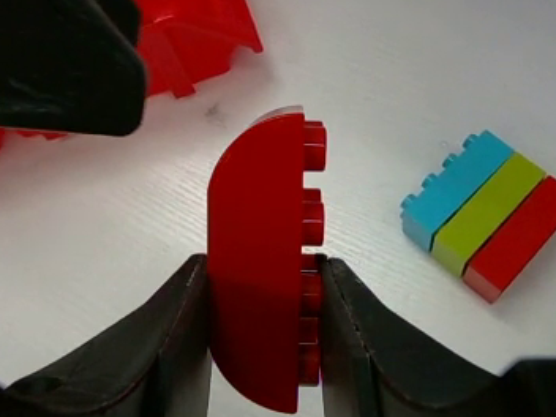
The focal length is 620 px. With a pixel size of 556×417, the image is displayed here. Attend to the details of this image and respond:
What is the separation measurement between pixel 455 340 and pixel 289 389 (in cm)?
21.0

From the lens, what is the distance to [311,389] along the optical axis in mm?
321

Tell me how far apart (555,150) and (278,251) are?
27.4 centimetres

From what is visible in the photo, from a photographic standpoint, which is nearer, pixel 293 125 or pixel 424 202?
pixel 293 125

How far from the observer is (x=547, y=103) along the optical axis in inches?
14.09

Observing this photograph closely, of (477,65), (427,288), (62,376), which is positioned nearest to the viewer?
(62,376)

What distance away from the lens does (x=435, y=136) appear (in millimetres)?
361

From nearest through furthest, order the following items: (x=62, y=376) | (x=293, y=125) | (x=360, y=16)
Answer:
1. (x=62, y=376)
2. (x=293, y=125)
3. (x=360, y=16)

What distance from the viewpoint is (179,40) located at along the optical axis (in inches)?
13.78

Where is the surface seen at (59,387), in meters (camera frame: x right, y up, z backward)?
(-0.026, -0.021, -0.073)

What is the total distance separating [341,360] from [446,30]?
0.33m

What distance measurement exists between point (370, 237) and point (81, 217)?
0.17 m

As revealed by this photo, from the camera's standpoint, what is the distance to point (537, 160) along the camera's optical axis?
346mm

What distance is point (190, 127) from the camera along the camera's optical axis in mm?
390

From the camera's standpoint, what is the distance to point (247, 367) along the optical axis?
130mm

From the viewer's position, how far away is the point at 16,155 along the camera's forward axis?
0.40 m

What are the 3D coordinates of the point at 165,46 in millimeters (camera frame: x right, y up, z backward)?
(-64, 91, -346)

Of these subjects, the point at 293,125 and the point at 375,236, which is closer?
the point at 293,125

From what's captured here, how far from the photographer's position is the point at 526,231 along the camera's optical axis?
11.88 inches

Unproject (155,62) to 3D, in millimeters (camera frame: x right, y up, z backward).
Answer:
(-71, 86, -359)

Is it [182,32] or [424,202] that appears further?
[182,32]

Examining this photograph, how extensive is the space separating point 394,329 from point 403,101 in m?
0.29
